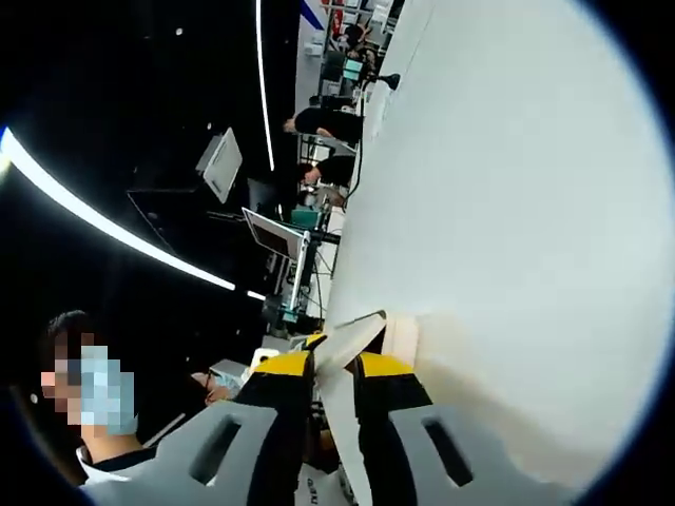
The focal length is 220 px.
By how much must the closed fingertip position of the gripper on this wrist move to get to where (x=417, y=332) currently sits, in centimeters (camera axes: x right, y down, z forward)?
(4.2, -0.4, 0.2)

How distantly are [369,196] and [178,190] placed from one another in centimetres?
58.5

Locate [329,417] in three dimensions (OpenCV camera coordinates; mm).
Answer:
(-7, 259, 279)

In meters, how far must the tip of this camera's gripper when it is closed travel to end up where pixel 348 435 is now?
0.152

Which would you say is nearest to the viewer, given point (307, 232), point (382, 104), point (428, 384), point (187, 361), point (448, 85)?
point (428, 384)

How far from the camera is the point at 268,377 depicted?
0.258 feet

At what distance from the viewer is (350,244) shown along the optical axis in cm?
52.3

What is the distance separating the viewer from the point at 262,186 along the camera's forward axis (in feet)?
6.466

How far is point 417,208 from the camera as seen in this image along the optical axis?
0.179m

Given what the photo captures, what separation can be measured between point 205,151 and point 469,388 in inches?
147.57

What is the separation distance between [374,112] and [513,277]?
71.2 cm

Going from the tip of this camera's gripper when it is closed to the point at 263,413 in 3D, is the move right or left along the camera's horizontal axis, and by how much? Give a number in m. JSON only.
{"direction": "left", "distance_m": 0.033}

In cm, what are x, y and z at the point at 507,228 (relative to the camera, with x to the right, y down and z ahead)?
(7.3, -1.0, 7.3)

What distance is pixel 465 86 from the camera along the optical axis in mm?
107

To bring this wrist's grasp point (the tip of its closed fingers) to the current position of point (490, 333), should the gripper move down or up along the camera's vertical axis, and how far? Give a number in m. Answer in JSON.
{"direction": "up", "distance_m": 0.023}

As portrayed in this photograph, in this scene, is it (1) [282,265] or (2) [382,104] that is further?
(1) [282,265]

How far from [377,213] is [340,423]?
11.73 inches

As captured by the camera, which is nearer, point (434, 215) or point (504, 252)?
point (504, 252)

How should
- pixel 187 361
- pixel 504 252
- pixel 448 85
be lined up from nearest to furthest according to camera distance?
pixel 504 252 → pixel 448 85 → pixel 187 361

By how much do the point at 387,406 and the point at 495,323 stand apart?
0.053m

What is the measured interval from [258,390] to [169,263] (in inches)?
117.43

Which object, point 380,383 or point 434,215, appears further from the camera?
point 434,215

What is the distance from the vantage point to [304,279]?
0.728 m

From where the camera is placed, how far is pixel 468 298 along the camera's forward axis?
0.297ft

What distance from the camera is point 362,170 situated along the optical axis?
61.4cm

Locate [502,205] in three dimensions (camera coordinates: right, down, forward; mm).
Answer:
(75, -21, 77)

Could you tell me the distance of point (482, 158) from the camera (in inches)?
3.70
